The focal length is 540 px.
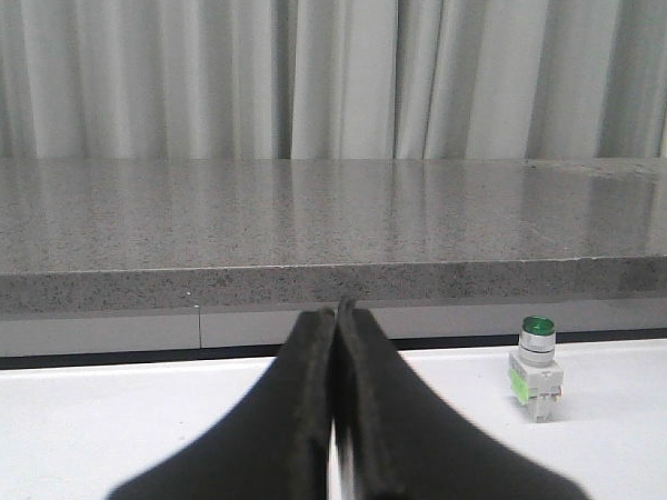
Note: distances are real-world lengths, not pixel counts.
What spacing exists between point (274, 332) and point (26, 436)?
22.3 centimetres

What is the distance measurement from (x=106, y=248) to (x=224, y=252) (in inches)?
4.83

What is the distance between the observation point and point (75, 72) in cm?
104.3

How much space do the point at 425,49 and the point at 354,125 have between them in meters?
0.202

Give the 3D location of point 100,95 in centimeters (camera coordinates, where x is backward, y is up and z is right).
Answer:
(-104.3, 29.9, -44.9)

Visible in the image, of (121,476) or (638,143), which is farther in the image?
(638,143)

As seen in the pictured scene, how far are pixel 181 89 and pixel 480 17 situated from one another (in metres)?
0.614

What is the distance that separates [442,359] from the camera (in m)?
0.549

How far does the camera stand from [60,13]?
3.268ft

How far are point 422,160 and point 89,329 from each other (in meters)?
0.751

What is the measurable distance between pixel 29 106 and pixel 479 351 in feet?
3.126

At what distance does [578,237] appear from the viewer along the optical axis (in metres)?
0.607

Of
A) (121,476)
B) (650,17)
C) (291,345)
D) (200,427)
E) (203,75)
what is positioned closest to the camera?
(291,345)

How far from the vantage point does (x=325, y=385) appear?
0.094 metres

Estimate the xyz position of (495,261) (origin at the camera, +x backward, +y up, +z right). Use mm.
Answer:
(-535, -11, 158)

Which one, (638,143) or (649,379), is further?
(638,143)

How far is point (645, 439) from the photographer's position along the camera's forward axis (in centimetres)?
43.1

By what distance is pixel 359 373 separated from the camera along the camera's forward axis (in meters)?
0.092

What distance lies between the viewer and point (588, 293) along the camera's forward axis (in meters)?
0.561

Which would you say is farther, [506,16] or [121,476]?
[506,16]

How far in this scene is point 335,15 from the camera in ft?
3.425

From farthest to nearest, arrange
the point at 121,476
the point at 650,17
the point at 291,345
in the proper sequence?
1. the point at 650,17
2. the point at 121,476
3. the point at 291,345

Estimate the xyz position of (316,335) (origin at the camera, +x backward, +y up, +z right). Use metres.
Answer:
(-0.110, -0.017, -0.003)
